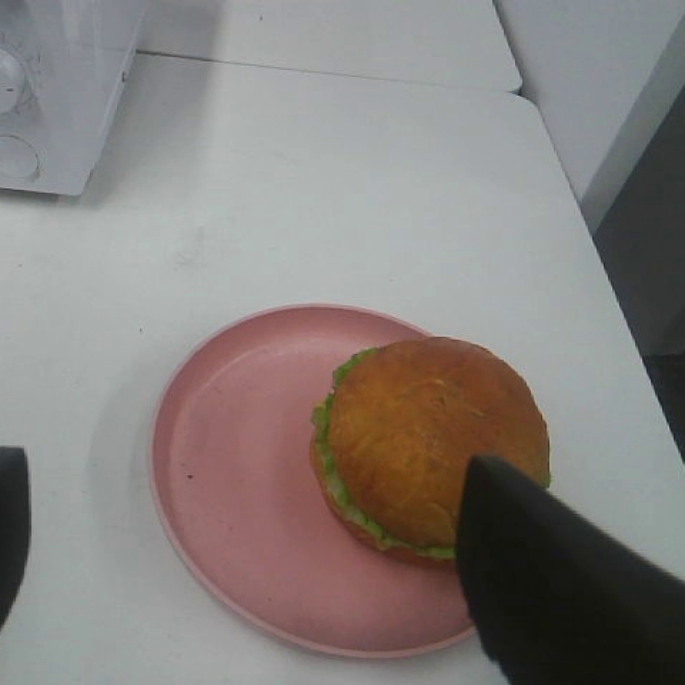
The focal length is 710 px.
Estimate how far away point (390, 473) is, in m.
0.307
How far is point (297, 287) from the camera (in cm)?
49.1
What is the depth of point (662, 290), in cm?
111.9
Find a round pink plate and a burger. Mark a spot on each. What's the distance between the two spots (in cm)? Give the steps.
Round pink plate: pixel (224, 398), depth ≈ 41.9 cm
Burger: pixel (433, 434), depth ≈ 30.6 cm
Gap in the image plane ≈ 9.4 cm
Depth gap = 41.9 - 30.6 = 11.3 cm
Total distance = sqrt(gap in the image plane^2 + depth gap^2) = sqrt(9.4^2 + 11.3^2) = 14.7 cm
